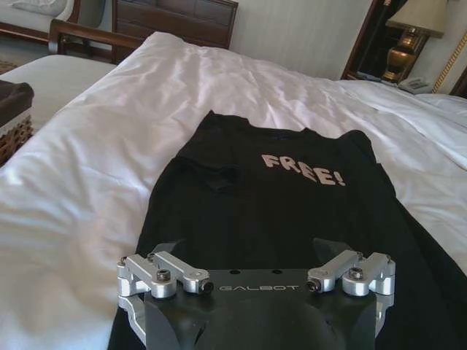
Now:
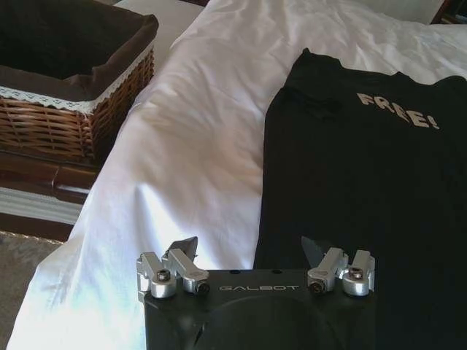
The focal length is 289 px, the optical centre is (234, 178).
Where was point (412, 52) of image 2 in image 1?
[320, 107]
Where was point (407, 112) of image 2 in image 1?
[314, 170]
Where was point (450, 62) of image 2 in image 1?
[354, 114]
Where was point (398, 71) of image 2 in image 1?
[306, 127]
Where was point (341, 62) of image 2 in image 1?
[249, 121]
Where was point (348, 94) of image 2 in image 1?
[252, 157]
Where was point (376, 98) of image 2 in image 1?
[281, 159]
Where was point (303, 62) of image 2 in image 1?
[206, 125]
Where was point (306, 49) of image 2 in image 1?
[211, 111]
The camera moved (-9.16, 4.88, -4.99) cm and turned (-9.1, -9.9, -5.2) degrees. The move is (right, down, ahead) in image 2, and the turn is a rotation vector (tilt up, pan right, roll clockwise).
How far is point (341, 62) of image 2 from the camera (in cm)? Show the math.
In image 1: (249, 121)
Lens distortion: small
With the camera's turn undone = (249, 121) rotated by (9.1, 9.9, 5.2) degrees = (310, 73)
Parallax in x = 310 − 341 = -31 px
Pixels from centre = 310 − 234 = 76 px
Depth = (focal length × move right − pixels from centre × move ahead) / parallax = (289 × (-9.16) − 76 × (-4.99)) / (-31) = (-2647.24 − (-379.24)) / (-31) = -2268 / (-31) = 73.2 cm
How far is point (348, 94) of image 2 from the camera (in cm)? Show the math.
In image 1: (252, 157)
Lens distortion: small
With the camera's turn undone = (252, 157) rotated by (9.1, 9.9, 5.2) degrees = (308, 113)
Parallax in x = 308 − 348 = -40 px
Pixels from centre = 308 − 234 = 74 px
Depth = (focal length × move right − pixels from centre × move ahead) / parallax = (289 × (-9.16) − 74 × (-4.99)) / (-40) = (-2647.24 − (-369.26)) / (-40) = -2277.98 / (-40) = 56.9 cm
